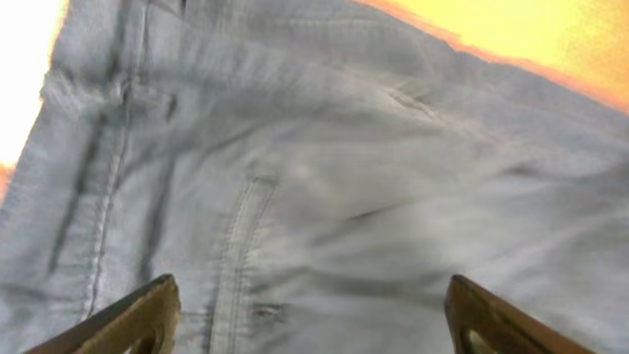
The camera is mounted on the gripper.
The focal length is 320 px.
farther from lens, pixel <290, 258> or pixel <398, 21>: Pixel <398, 21>.
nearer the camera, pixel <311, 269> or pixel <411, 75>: Pixel <311, 269>.
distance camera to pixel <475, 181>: 25.1 centimeters.
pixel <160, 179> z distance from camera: 17.4 centimeters.
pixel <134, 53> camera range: 17.2 centimeters.
